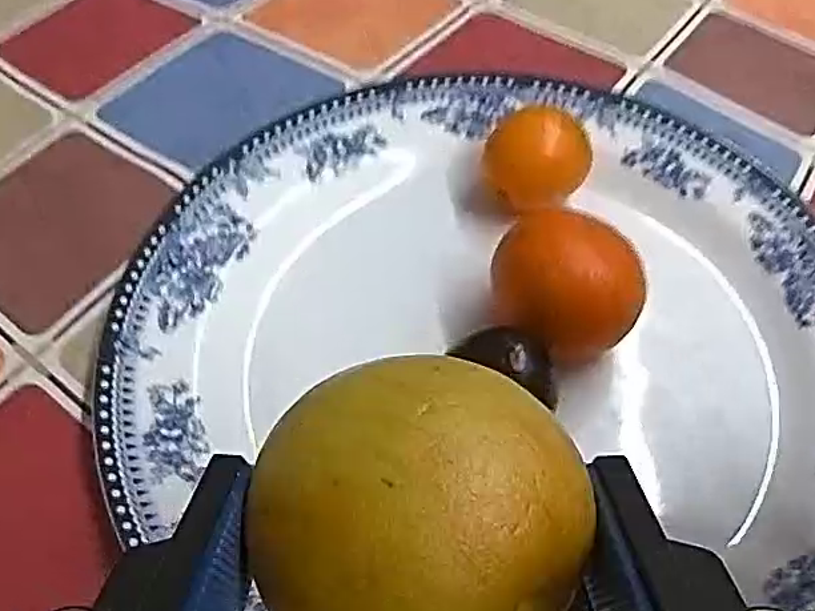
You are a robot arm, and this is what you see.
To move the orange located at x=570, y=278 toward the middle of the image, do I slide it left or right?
left
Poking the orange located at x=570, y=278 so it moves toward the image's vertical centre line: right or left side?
right
